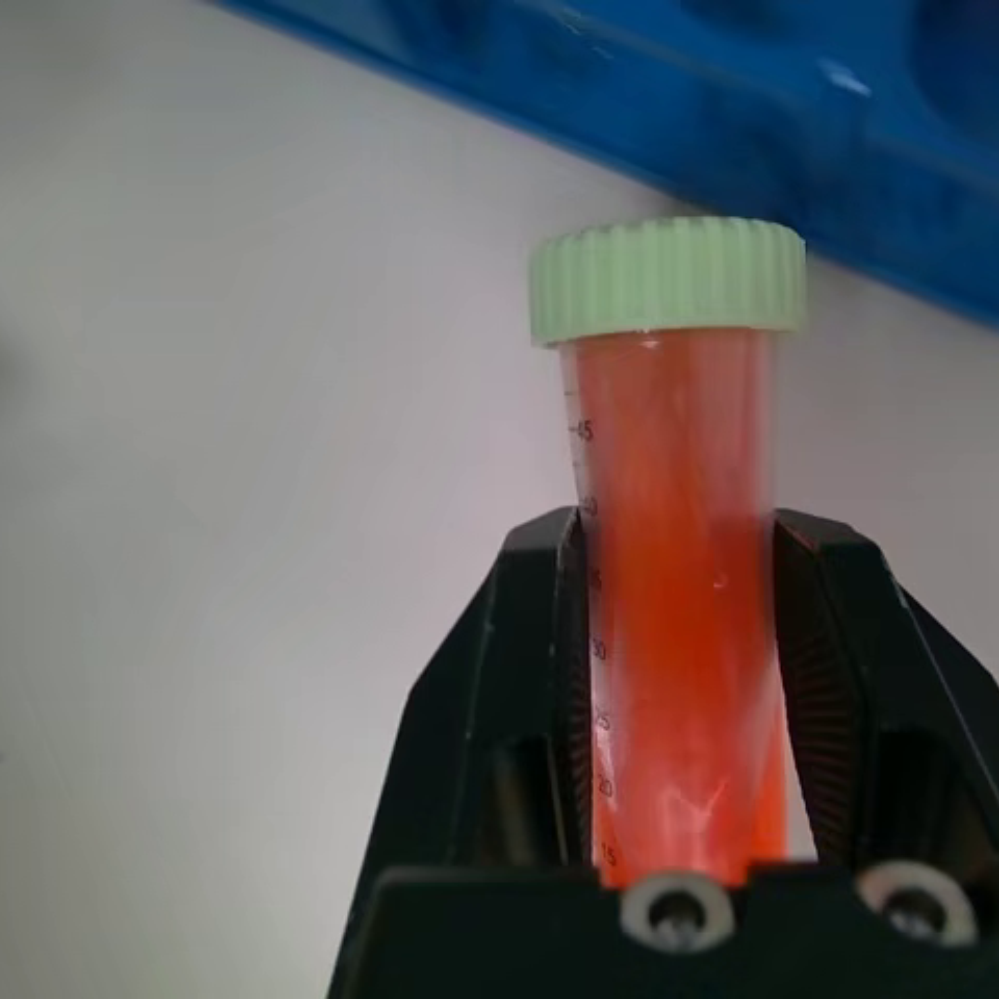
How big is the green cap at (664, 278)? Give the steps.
Actual size ≈ 3.0 cm
Edge pixels: (531, 286), (803, 270)
Apparent size = √((803 - 531)² + (286 - 270)²) = 272 px
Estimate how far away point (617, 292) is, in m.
0.083
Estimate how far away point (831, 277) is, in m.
0.145
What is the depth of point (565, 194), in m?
0.151
